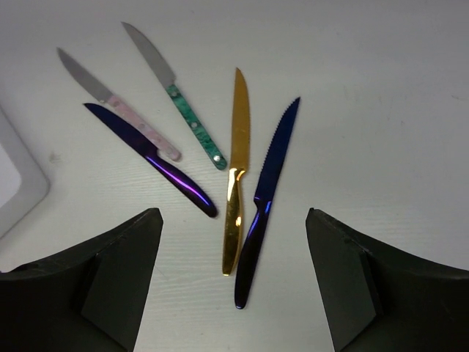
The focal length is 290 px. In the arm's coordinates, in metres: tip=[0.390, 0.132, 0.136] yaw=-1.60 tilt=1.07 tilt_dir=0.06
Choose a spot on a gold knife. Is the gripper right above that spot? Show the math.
Gold knife: pixel (242, 117)
Spot straight below the gripper: (259, 224)
Error right in the picture ~ -0.015 m
Error up in the picture ~ 0.111 m
Picture right, in the arm's axes = (cos(yaw), sin(yaw)) = (cos(-1.60), sin(-1.60)) = (-0.029, -1.000)
Picture up, in the arm's axes = (-sin(yaw), cos(yaw)) = (1.000, -0.029)
Move = error right * picture right + error up * picture up = -0.015 * (-0.029, -1.000) + 0.111 * (1.000, -0.029) = (0.111, 0.012) m
Target = tip + move = (0.390, 0.132) + (0.111, 0.012) = (0.501, 0.144) m
Distance to move = sqrt(0.111**2 + 0.012**2) = 0.112 m
Lined up (within 0.02 m)? 0.112 >= 0.02, so no
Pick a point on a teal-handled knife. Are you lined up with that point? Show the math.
Teal-handled knife: pixel (158, 65)
Spot straight below the gripper: (259, 224)
Error right in the picture ~ -0.113 m
Error up in the picture ~ 0.185 m
Picture right, in the arm's axes = (cos(yaw), sin(yaw)) = (cos(-1.60), sin(-1.60)) = (-0.029, -1.000)
Picture up, in the arm's axes = (-sin(yaw), cos(yaw)) = (1.000, -0.029)
Move = error right * picture right + error up * picture up = -0.113 * (-0.029, -1.000) + 0.185 * (1.000, -0.029) = (0.188, 0.108) m
Target = tip + move = (0.390, 0.132) + (0.188, 0.108) = (0.578, 0.240) m
Distance to move = sqrt(0.188**2 + 0.108**2) = 0.217 m
Lined up (within 0.02 m)? 0.217 >= 0.02, so no
